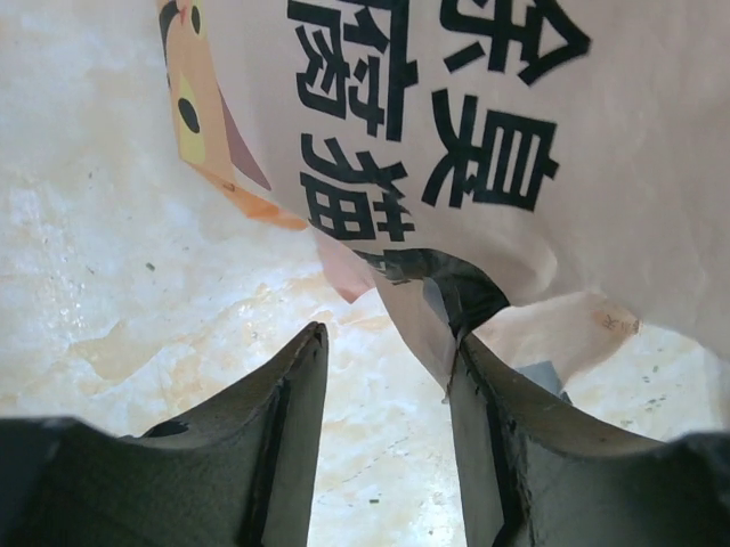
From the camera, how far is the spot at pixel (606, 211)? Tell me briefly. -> From the viewpoint of this photo, the spot at pixel (606, 211) is 8.0 cm away.
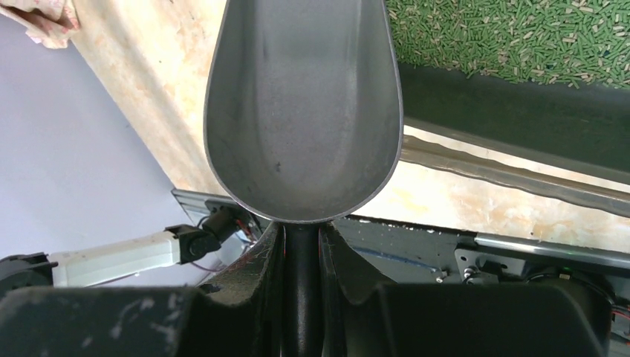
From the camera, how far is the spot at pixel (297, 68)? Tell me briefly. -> From the viewpoint of this photo, the spot at pixel (297, 68) is 14.7 cm away.
